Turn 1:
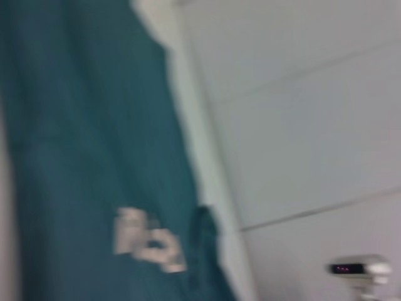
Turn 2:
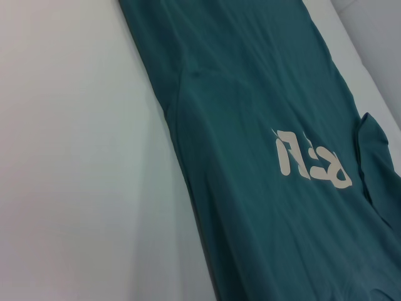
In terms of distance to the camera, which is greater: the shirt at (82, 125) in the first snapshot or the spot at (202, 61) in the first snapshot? The spot at (202, 61) in the first snapshot
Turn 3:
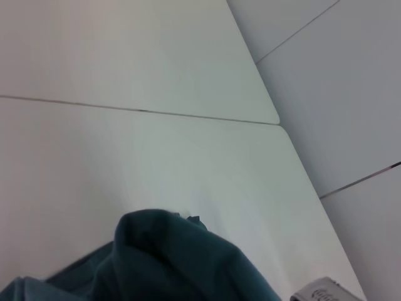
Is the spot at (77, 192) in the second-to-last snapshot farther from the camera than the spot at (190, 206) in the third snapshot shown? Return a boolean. False
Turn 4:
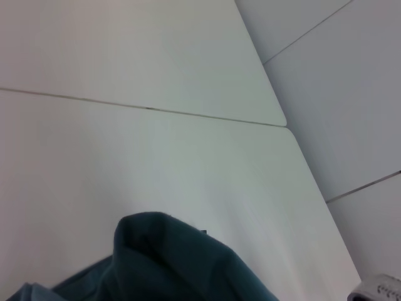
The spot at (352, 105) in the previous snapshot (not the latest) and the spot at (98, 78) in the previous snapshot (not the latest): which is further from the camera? The spot at (352, 105) in the previous snapshot (not the latest)
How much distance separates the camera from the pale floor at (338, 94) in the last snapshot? 34 inches
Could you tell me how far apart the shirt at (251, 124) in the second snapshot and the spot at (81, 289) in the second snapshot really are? 8 inches
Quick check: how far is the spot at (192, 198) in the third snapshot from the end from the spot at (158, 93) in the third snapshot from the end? 3 inches
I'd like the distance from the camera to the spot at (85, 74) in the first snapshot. 15 inches
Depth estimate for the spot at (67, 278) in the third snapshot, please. 14 inches
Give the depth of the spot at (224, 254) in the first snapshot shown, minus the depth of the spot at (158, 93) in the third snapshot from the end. 20 inches
